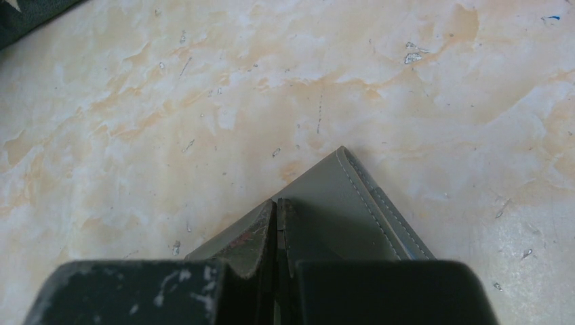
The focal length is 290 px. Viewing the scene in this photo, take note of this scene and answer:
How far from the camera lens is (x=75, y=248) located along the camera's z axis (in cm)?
21.0

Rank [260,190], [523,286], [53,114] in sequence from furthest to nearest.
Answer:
1. [53,114]
2. [260,190]
3. [523,286]

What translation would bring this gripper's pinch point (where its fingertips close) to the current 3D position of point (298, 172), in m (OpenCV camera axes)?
(0.009, -0.016, 0.011)

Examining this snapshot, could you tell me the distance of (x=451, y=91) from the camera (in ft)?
0.46

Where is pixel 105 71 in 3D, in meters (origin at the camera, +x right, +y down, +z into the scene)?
(-0.146, -0.075, 0.233)

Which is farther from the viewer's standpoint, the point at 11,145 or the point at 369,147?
the point at 11,145

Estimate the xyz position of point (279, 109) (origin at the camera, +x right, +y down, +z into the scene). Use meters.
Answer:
(-0.005, -0.032, 0.170)

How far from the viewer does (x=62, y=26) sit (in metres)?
0.27

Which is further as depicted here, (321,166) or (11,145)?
(11,145)

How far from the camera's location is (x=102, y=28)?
244 millimetres

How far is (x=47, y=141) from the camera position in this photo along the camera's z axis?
24.4 centimetres

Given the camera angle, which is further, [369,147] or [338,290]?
[369,147]

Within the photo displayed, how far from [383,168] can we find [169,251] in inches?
5.37

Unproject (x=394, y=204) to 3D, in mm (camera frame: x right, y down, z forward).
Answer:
(51, 19, 139)

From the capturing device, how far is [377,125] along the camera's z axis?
0.15 m

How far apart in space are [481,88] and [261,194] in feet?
0.40

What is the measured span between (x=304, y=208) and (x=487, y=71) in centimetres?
10.8

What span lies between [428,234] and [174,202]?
146 mm

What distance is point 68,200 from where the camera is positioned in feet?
0.73

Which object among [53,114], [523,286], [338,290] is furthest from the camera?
[53,114]

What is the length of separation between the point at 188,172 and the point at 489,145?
0.16m

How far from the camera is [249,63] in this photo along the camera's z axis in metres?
0.18

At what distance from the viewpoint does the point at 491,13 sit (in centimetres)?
13.8

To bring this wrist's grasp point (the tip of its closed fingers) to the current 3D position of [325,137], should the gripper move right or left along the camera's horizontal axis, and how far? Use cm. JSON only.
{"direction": "right", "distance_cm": 2.4}

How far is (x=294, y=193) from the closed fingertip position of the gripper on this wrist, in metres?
0.01

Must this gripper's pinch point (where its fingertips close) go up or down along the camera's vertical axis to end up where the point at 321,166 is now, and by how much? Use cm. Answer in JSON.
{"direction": "up", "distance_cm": 1.9}

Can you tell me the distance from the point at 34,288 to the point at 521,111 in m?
0.33
